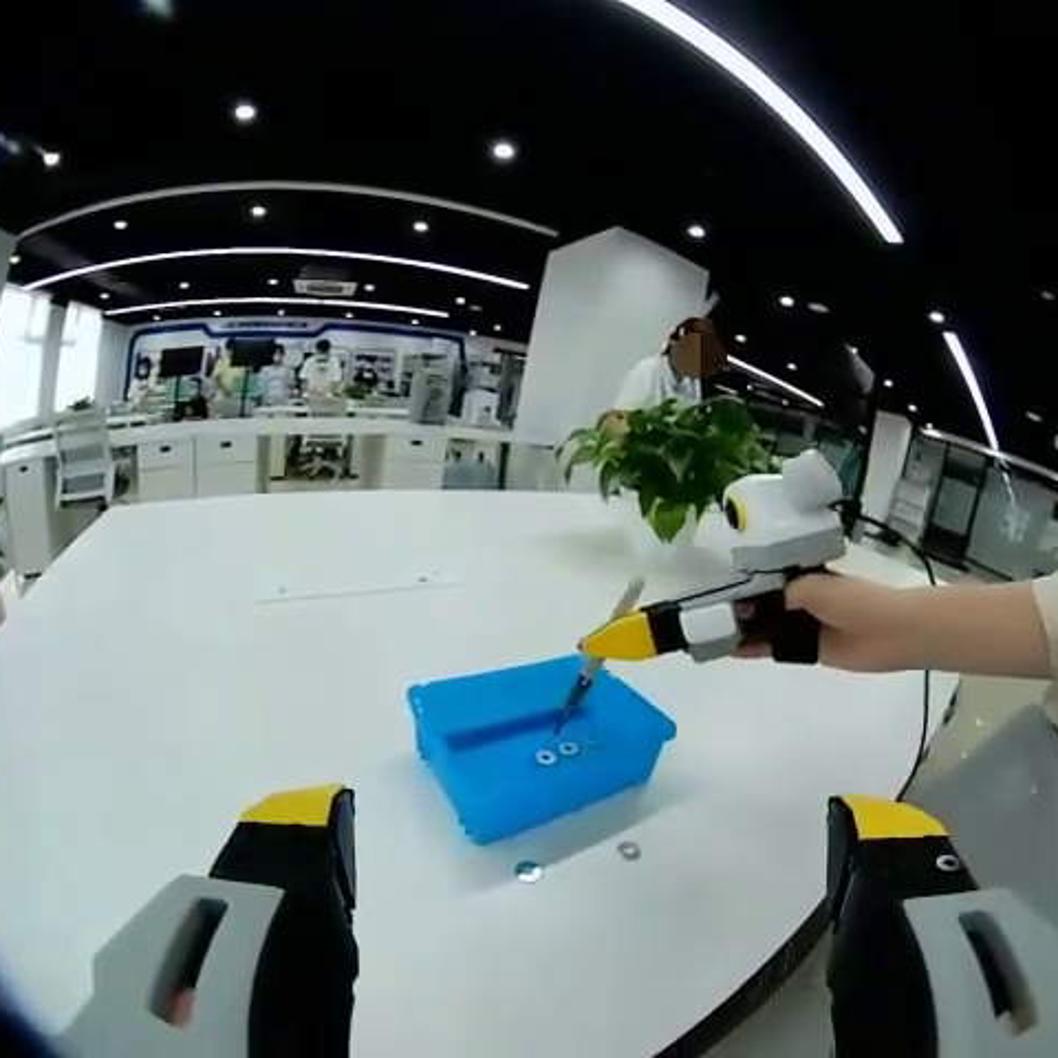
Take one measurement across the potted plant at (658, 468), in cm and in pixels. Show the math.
Actual span ≈ 31.4 cm
Endpoints: (603, 496), (753, 421)
Apparent span = √((753 − 603)² + (496 − 421)²) = 168 px
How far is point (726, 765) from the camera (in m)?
0.366
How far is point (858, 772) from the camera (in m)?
0.368
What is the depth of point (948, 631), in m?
0.219
